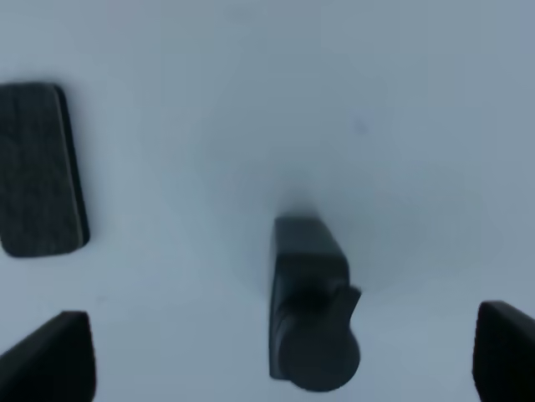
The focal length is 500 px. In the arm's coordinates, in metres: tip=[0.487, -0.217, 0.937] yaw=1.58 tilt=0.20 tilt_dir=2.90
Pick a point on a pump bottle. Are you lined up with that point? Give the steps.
Pump bottle: pixel (310, 309)
Where the gripper would land: (255, 189)
Gap right in the picture ≈ 0.017 m
Gap up in the picture ≈ -0.026 m
Picture right, in the arm's axes = (cos(yaw), sin(yaw)) = (cos(1.58), sin(1.58)) = (-0.009, 1.000)
Picture up, in the arm's axes = (-sin(yaw), cos(yaw)) = (-1.000, -0.009)
Move = gap right * picture right + gap up * picture up = 0.017 * (-0.009, 1.000) + (-0.026) * (-1.000, -0.009) = (0.026, 0.017) m
New position = tip + move = (0.487, -0.217) + (0.026, 0.017) = (0.513, -0.200) m
Distance to move = sqrt(0.026^2 + 0.017^2) = 0.031 m
Lined up (within 0.02 m)? 0.031 >= 0.02, so no
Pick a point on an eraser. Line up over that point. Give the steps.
Eraser: pixel (38, 167)
Where the gripper would land: (255, 189)
Gap right in the picture ≈ -0.130 m
Gap up in the picture ≈ 0.016 m
Picture right, in the arm's axes = (cos(yaw), sin(yaw)) = (cos(1.58), sin(1.58)) = (-0.009, 1.000)
Picture up, in the arm's axes = (-sin(yaw), cos(yaw)) = (-1.000, -0.009)
Move = gap right * picture right + gap up * picture up = -0.130 * (-0.009, 1.000) + 0.016 * (-1.000, -0.009) = (-0.015, -0.130) m
New position = tip + move = (0.487, -0.217) + (-0.015, -0.130) = (0.472, -0.347) m
Distance to move = sqrt((-0.015)^2 + (-0.130)^2) = 0.131 m
Lined up to begin with (within 0.02 m)? 0.131 >= 0.02, so no
